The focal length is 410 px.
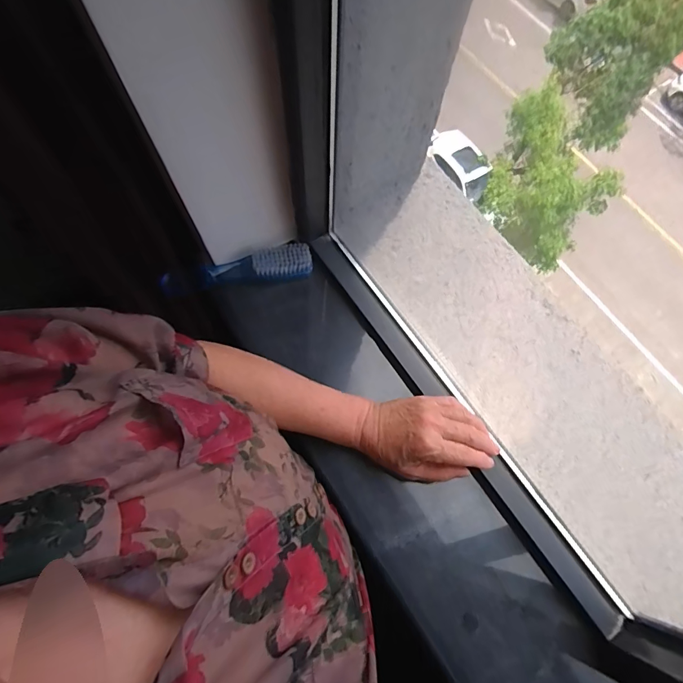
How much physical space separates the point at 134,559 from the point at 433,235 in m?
0.553

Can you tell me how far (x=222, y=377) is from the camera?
402 millimetres

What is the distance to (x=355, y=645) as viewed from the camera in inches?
11.88

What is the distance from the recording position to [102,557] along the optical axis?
0.187 meters

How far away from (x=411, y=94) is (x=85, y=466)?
527 millimetres

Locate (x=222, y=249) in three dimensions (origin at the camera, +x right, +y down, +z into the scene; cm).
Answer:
(-16.8, -12.9, 58.4)

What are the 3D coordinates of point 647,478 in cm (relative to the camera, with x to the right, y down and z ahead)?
(37.4, 16.7, 50.5)

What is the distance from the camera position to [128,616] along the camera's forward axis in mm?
216

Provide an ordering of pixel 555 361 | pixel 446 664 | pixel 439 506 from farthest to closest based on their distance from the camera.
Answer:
pixel 439 506
pixel 555 361
pixel 446 664

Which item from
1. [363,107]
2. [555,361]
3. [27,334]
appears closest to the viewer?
[27,334]

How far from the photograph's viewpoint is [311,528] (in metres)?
0.335

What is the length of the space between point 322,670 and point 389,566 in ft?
0.541

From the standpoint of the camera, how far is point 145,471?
9.85 inches

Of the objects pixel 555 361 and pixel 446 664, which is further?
pixel 555 361

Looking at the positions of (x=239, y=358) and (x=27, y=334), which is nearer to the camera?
(x=27, y=334)

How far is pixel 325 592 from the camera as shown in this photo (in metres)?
0.306

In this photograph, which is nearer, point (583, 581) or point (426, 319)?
point (583, 581)

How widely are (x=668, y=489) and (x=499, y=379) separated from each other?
235 mm

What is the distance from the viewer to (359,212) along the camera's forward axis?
24.20 inches

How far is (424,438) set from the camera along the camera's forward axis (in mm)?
404

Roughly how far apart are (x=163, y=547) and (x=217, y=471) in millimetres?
68

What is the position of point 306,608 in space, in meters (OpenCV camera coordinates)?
(-0.024, 0.186, 0.288)

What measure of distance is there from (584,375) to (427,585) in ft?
1.116
